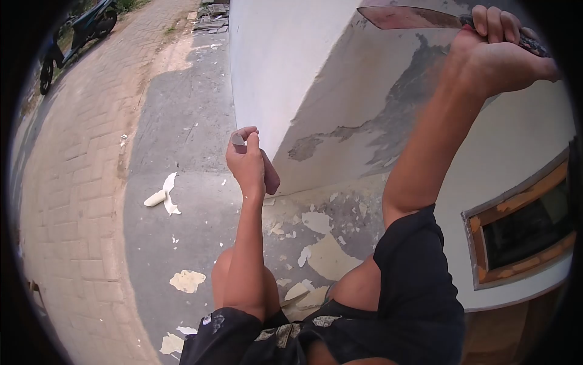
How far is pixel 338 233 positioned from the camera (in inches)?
29.90

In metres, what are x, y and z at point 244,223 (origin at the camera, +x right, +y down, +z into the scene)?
(-0.086, 0.064, 0.292)

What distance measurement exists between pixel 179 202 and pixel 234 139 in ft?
1.686

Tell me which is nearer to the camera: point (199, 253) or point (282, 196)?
point (199, 253)

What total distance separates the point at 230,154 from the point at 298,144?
15.4 centimetres

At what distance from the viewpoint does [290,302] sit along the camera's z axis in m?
0.586

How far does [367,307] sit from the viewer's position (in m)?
0.317

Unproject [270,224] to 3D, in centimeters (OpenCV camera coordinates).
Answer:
(-10.2, 15.9, 71.1)

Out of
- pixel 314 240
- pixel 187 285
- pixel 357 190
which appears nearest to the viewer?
pixel 187 285

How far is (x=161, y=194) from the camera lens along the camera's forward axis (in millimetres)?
605

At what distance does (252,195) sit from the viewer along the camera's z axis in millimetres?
290

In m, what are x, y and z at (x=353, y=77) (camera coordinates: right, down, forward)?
(0.086, -0.162, 0.242)

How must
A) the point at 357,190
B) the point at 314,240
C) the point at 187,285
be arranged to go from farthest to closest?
the point at 357,190, the point at 314,240, the point at 187,285

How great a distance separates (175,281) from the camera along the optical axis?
1.652 feet

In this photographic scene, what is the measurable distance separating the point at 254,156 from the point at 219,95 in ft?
2.952

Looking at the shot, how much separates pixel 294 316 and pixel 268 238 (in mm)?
330

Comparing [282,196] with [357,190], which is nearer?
[282,196]

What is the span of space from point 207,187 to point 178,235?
229 mm

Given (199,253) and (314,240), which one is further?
(314,240)

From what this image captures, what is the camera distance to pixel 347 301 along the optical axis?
365mm

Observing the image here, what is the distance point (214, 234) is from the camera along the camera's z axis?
625mm

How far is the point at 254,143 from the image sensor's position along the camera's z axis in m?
0.295

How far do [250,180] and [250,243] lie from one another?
104 millimetres
